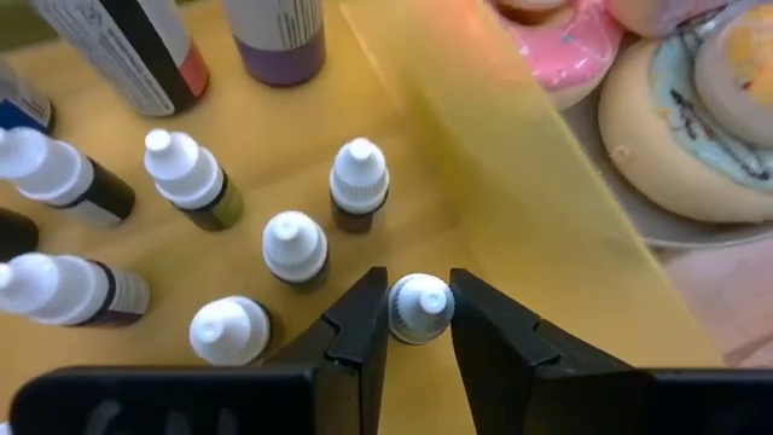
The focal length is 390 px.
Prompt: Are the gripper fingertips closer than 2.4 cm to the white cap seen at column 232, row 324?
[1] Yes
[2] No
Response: [2] No

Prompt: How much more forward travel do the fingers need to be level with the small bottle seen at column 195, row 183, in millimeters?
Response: 7 mm.

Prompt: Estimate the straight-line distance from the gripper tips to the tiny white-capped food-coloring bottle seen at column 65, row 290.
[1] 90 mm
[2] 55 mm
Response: [1] 90 mm

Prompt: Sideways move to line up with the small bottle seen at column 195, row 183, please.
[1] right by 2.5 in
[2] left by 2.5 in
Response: [2] left by 2.5 in

